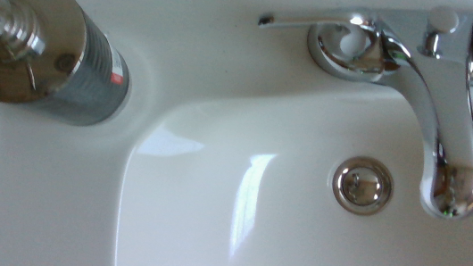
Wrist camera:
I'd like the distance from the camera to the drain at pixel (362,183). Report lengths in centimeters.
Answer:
Its depth is about 51.5 cm.
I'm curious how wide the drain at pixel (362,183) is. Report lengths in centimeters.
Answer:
It's about 5.6 cm across.
